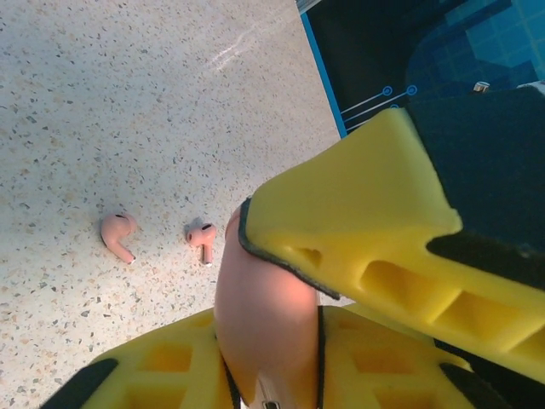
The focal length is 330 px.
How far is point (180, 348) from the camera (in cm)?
7.0
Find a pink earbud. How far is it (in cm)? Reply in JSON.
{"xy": [117, 226], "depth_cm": 19.6}
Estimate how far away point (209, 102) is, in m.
0.322
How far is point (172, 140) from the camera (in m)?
0.269
